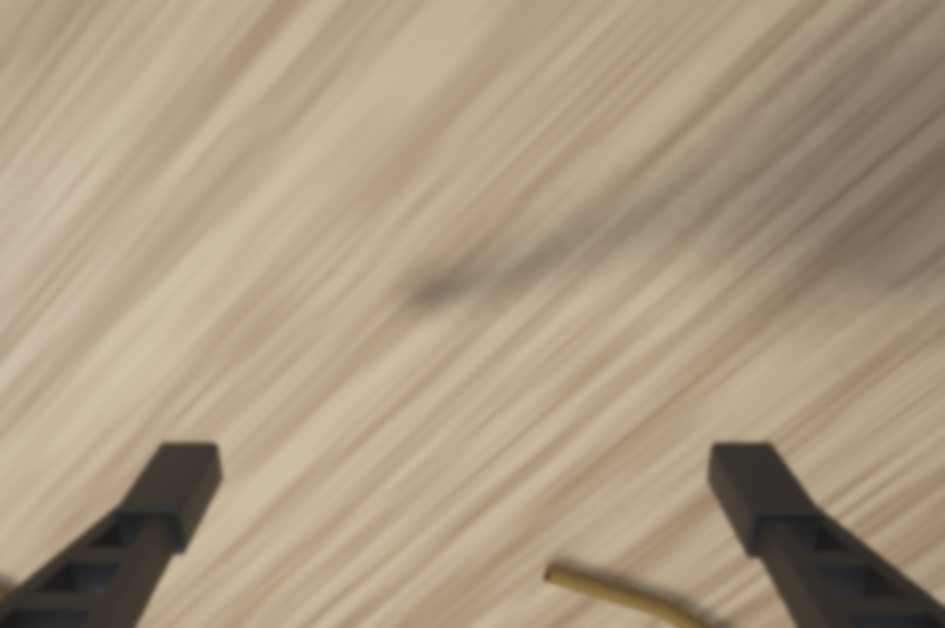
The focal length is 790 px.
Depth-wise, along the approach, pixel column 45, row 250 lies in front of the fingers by 0.049 m.
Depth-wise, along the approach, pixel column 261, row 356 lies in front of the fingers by 0.051 m.
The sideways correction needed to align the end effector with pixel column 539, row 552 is 0.021 m to the right.
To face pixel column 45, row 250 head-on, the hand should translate 0.092 m to the left and 0.022 m up.
